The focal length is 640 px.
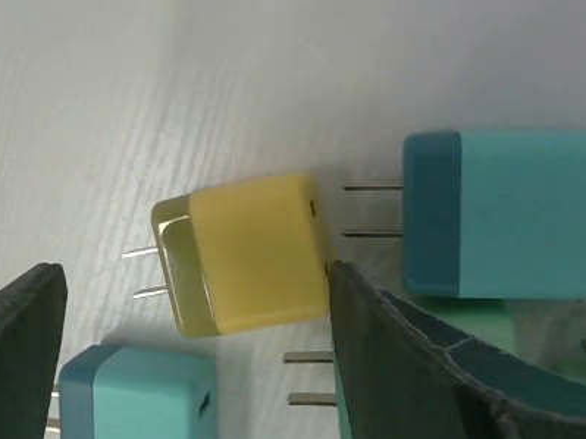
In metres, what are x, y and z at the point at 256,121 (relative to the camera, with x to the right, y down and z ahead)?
(-0.012, -0.030, 0.194)

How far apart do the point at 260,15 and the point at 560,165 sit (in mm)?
92

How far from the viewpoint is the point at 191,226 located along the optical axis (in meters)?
0.175

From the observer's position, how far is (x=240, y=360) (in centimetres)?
20.7

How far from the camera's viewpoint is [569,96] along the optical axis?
17.7cm

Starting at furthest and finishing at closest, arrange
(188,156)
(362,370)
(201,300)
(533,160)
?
(188,156)
(201,300)
(533,160)
(362,370)

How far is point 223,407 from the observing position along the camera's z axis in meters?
0.210

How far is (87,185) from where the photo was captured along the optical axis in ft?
0.686

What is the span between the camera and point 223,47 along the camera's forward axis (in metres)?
0.193

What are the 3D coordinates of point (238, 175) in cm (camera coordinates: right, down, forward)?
(-1.7, -1.4, 19.8)

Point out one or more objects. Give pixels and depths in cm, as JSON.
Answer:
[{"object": "teal plug", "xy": [137, 420], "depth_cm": 18.7}, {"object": "yellow plug", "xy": [250, 254], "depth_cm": 17.2}]

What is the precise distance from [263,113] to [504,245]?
7.9cm

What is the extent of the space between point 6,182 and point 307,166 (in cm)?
10.9

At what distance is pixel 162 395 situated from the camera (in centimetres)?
18.5

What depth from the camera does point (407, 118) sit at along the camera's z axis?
18.6cm

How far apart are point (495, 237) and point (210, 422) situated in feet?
0.345

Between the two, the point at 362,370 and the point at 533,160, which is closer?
the point at 362,370

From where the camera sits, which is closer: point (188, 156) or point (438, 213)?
point (438, 213)
